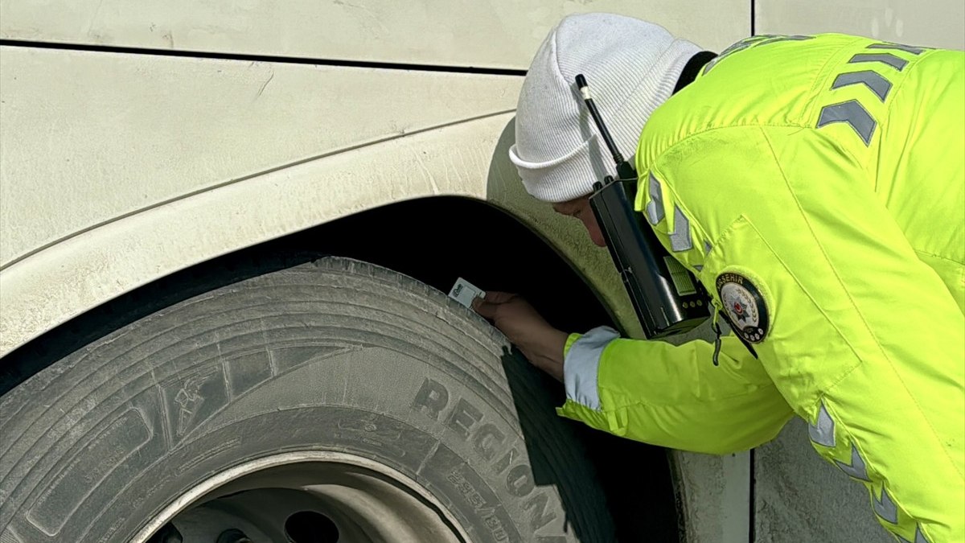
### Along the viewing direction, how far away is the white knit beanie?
It's about 1.58 metres away.

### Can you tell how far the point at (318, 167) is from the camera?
Depth: 1.51 metres.

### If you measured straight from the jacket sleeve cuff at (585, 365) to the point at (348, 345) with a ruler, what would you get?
approx 0.34 metres

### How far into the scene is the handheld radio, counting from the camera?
The depth is 1.59 metres.

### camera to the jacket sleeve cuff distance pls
Somewhere near 1.76 metres.

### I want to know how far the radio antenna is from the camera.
Depth: 1.57 metres.

